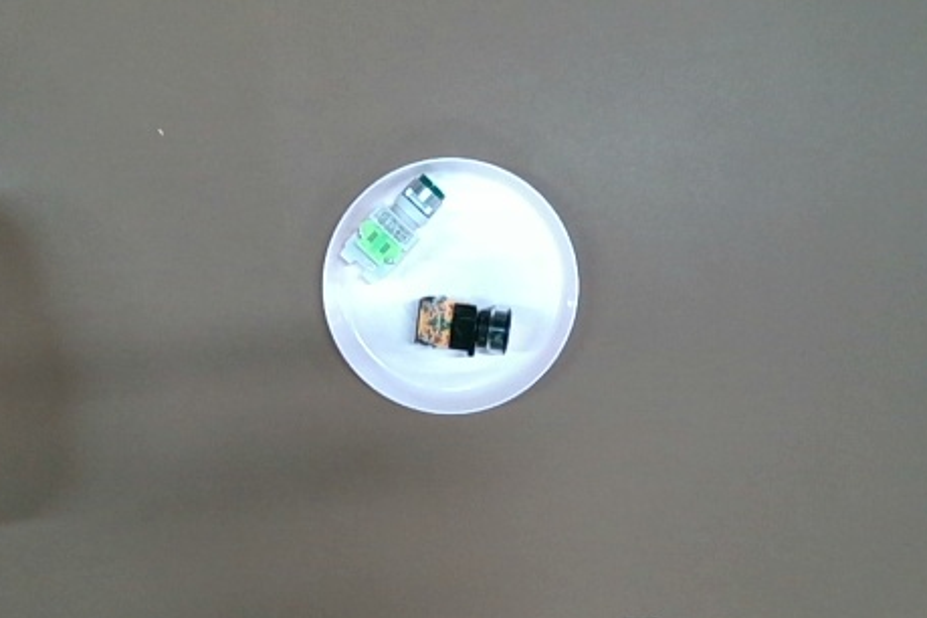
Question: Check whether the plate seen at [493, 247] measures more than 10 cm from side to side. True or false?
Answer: True

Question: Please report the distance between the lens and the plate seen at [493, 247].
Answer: Approx. 572 mm

